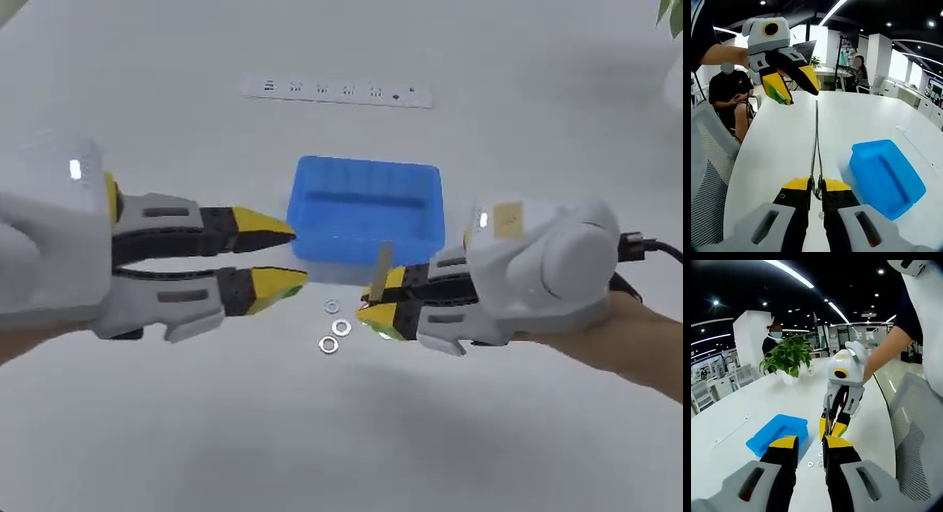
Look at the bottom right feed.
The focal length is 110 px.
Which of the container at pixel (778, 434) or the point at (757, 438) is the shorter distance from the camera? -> The point at (757, 438).
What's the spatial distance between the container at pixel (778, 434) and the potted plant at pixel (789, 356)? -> ~18.5 inches.
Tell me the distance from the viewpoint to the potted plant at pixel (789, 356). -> ~25.7 inches.
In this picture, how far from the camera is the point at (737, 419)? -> ~16.7 inches.
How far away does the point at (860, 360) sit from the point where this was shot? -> ~7.4 inches.
